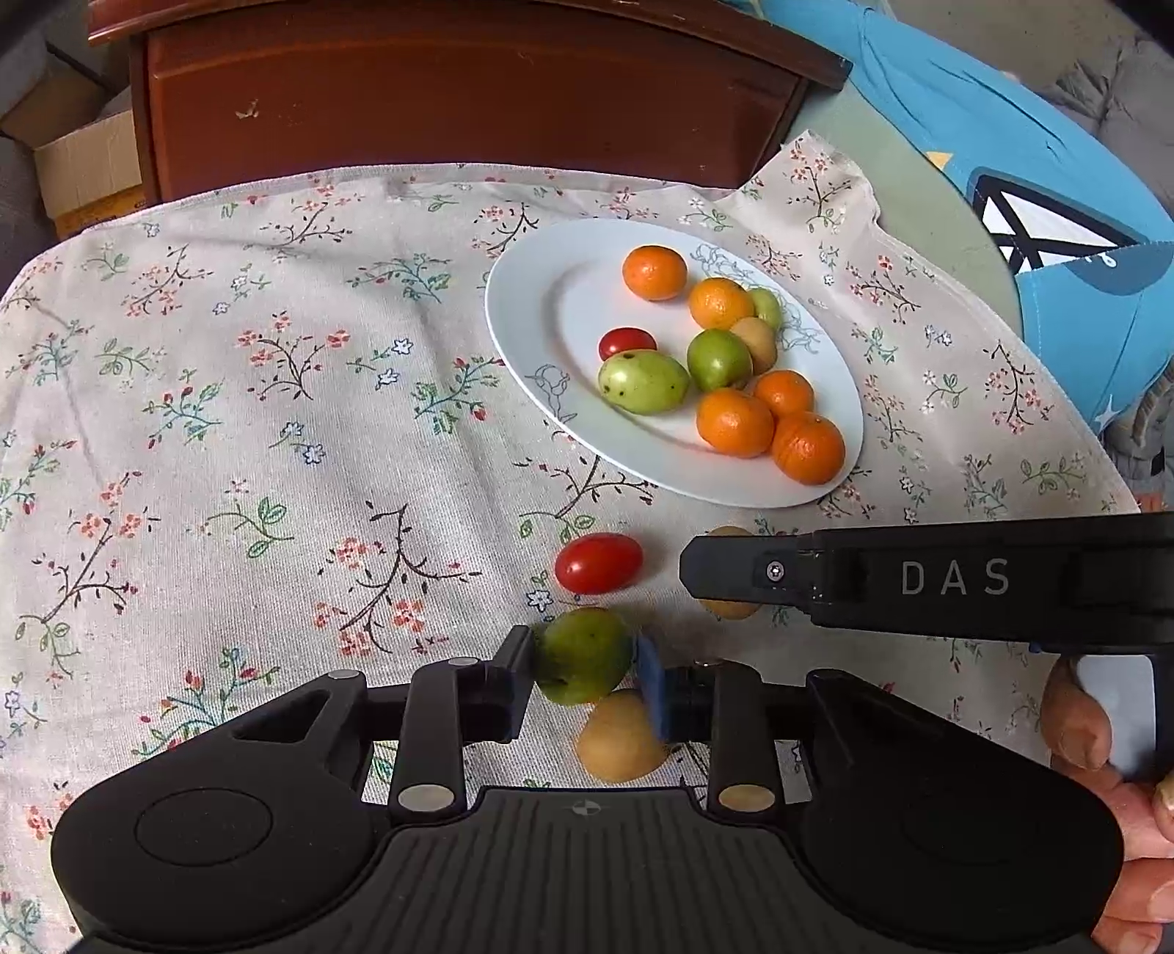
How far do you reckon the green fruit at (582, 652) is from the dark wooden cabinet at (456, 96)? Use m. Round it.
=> 0.31 m
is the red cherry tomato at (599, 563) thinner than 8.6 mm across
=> No
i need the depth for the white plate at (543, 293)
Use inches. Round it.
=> 10 in
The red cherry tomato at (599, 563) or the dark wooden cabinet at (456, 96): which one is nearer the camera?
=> The red cherry tomato
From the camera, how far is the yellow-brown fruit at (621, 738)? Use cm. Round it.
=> 14 cm
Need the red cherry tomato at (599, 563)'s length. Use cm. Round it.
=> 3 cm
